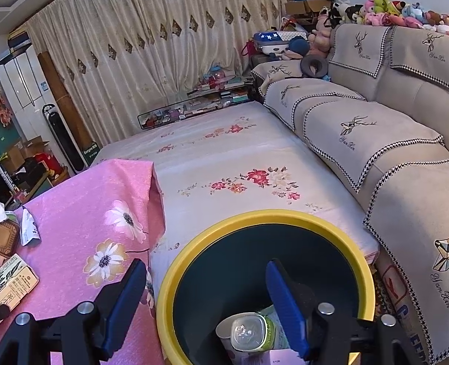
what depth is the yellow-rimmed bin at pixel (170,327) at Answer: About 0.194 meters.
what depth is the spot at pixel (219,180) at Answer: About 1.231 meters.
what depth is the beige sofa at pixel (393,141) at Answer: About 0.685 meters.
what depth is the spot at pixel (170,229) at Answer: About 1.002 meters.
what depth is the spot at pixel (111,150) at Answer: About 2.167 meters.
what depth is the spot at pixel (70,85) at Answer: About 2.140 meters.
